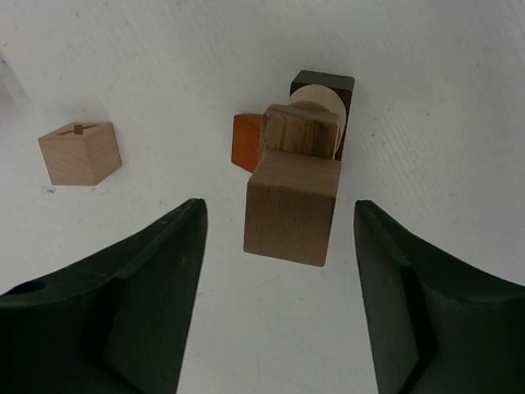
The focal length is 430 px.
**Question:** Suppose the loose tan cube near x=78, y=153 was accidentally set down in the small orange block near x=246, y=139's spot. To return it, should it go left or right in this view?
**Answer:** left

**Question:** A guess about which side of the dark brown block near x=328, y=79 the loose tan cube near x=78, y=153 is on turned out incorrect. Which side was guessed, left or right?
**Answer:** right

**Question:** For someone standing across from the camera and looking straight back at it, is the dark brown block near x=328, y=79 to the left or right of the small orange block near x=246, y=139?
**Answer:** left

